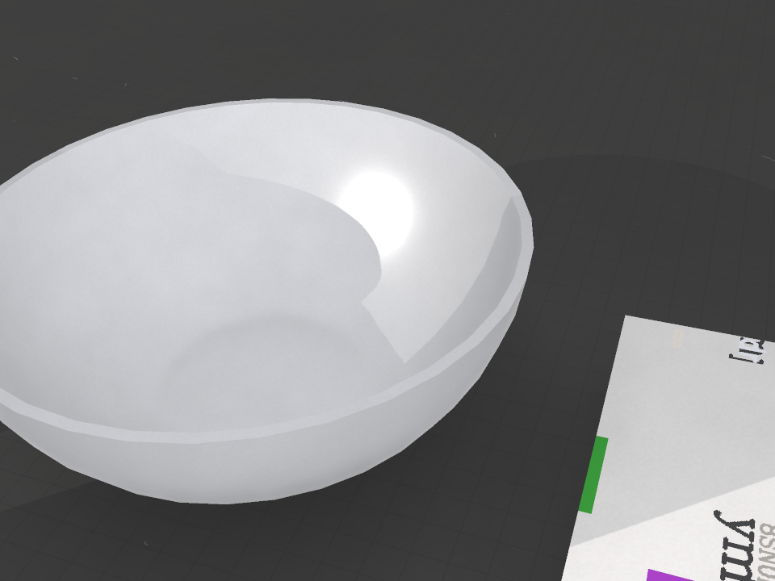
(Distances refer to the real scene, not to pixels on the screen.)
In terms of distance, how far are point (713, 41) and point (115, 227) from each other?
336mm

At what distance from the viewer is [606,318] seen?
306 millimetres

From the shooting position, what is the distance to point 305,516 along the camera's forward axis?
0.24 m

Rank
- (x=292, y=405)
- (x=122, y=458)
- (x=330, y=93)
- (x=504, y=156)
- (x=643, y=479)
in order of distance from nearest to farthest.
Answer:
(x=122, y=458) < (x=643, y=479) < (x=292, y=405) < (x=504, y=156) < (x=330, y=93)

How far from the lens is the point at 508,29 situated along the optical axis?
1.658 feet

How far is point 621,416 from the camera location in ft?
0.76

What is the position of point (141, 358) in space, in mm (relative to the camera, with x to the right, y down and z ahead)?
(-77, 21, 289)

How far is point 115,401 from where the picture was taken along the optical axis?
0.27 meters

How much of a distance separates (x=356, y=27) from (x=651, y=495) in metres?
0.37

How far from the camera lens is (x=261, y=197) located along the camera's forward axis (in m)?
0.32

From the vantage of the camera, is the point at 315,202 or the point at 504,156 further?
the point at 504,156

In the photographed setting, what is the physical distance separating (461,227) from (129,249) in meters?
0.11

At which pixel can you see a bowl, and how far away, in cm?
(252, 294), 31.3 cm

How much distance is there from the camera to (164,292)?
30.6 centimetres

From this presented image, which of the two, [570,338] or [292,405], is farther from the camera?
[570,338]

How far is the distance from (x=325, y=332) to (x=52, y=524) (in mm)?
100

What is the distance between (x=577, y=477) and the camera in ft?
0.83

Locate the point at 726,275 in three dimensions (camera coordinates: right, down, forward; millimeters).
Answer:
(119, -5, 323)
